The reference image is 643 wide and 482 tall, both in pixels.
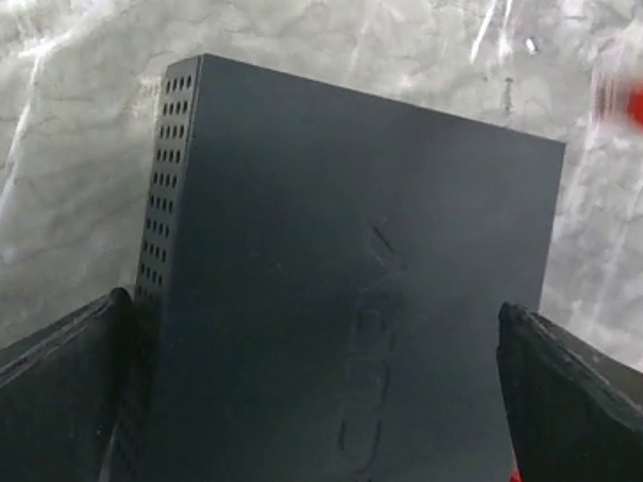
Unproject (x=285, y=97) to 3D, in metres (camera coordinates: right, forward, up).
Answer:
(-0.007, 0.141, 0.029)

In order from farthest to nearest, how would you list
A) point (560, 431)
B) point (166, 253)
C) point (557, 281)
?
point (557, 281)
point (166, 253)
point (560, 431)

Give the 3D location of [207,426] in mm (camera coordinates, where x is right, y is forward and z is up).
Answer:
(-23, 142, -38)

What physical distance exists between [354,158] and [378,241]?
20 millimetres

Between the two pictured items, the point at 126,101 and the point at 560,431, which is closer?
the point at 560,431

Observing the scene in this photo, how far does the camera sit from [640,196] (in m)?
0.230

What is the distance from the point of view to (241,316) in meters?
0.142

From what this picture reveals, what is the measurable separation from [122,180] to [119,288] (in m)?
0.024

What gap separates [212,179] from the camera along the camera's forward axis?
0.136 m

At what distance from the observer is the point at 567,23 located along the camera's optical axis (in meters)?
0.206

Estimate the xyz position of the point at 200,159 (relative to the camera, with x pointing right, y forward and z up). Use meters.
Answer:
(-0.023, 0.134, 0.016)

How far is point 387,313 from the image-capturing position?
158mm

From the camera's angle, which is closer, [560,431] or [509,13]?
[560,431]

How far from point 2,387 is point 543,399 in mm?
84

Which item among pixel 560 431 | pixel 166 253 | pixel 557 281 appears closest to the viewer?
pixel 560 431

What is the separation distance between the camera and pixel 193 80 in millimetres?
134

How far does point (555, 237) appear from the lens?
21.4 centimetres

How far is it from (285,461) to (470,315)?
0.057 metres

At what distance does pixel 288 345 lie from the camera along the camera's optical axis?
14.8cm

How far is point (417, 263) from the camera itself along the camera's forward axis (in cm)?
16.0

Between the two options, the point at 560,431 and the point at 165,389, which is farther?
the point at 165,389

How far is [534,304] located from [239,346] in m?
0.081

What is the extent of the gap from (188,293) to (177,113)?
0.120 ft
